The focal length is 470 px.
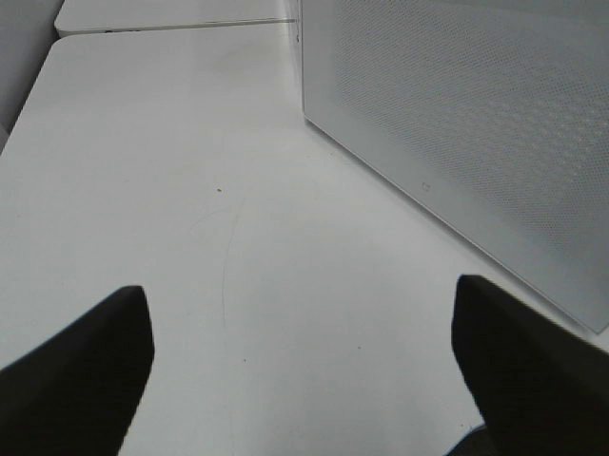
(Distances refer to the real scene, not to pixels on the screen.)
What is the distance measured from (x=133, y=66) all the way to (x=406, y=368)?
524 mm

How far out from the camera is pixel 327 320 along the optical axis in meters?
0.40

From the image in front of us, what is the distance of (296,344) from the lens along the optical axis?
0.38m

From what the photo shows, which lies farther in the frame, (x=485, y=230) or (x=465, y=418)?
(x=485, y=230)

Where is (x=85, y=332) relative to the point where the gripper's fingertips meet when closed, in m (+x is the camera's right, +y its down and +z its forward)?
(-0.043, -0.007, -0.028)

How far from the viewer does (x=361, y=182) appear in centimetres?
49.6

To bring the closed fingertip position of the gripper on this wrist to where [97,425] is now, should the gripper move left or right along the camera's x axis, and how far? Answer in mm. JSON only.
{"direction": "left", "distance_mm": 40}

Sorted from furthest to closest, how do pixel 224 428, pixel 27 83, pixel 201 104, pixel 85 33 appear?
pixel 85 33, pixel 27 83, pixel 201 104, pixel 224 428

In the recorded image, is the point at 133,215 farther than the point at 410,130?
Yes

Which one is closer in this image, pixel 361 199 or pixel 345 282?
pixel 345 282

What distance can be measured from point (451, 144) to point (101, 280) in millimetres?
327

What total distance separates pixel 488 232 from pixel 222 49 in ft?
1.48

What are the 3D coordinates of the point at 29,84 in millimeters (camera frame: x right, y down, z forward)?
(-377, -170, 653)

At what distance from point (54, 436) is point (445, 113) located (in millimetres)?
343

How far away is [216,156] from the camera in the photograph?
1.735 ft

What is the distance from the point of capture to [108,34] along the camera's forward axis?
0.70 meters

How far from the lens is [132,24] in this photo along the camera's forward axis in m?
0.72

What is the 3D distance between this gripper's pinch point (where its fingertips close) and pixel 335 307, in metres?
0.29

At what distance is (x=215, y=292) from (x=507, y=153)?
26.3 cm

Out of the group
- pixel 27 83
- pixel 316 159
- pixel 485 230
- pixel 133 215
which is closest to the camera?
pixel 485 230

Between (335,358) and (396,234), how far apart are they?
137 millimetres

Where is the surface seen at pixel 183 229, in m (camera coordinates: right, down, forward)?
(-0.118, 0.022, 0.463)

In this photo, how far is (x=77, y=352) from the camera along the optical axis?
0.284ft

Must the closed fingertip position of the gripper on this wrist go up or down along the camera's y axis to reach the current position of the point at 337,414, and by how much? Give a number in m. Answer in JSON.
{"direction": "down", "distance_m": 0.121}

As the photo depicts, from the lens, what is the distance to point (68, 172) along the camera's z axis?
1.700 ft

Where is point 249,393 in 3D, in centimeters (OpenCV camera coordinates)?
(-4.0, 14.2, 36.0)

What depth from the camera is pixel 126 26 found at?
2.345ft
